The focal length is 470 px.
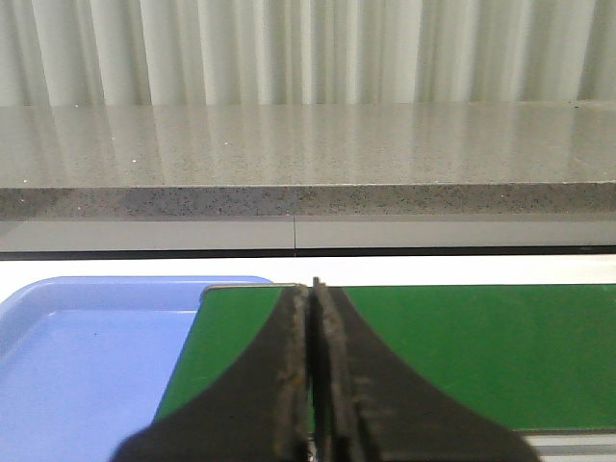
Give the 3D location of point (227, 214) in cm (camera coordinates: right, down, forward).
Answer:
(-10.0, 0.6, 57.9)

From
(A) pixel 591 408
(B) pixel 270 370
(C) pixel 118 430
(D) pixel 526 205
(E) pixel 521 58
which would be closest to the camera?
(B) pixel 270 370

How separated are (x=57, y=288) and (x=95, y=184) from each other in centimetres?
14.7

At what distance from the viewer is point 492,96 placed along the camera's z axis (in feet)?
3.420

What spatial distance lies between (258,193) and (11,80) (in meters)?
0.817

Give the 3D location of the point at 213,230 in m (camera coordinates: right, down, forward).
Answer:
(-0.120, 0.026, 0.591)

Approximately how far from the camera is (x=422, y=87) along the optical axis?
1.043 m

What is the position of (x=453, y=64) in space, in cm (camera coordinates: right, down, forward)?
(31.0, -31.1, 101.4)

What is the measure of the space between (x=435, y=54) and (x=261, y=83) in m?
0.384

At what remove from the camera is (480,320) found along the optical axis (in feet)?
1.147

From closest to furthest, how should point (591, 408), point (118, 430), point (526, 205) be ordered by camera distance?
1. point (591, 408)
2. point (118, 430)
3. point (526, 205)

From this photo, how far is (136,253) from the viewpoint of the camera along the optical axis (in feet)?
1.985

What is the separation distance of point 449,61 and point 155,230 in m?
0.736

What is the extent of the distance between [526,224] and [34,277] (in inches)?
23.33

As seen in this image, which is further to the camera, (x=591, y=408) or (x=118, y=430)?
(x=118, y=430)

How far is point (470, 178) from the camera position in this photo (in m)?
0.572

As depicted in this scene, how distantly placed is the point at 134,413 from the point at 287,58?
2.812 feet

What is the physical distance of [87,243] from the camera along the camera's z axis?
599 millimetres

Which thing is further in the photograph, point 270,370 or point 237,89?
point 237,89

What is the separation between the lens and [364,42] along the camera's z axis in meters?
1.023

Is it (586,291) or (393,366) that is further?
(586,291)

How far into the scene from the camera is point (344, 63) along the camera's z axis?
3.435 ft

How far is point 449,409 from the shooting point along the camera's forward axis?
66mm
